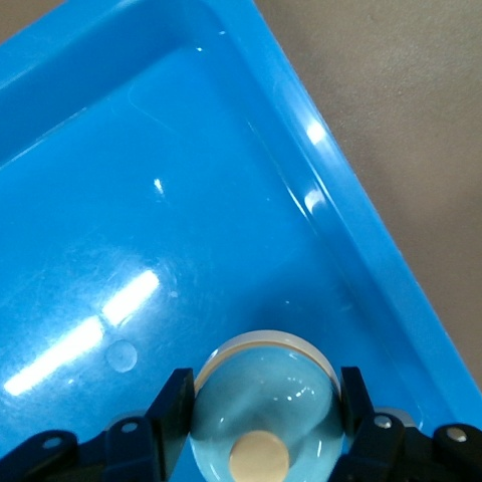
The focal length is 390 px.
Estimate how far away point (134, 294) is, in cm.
18.6
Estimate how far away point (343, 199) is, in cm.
14.9
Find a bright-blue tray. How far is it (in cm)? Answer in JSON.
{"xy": [170, 205], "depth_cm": 18.2}
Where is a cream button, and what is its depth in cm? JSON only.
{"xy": [259, 459], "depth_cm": 12.1}
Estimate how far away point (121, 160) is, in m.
0.181
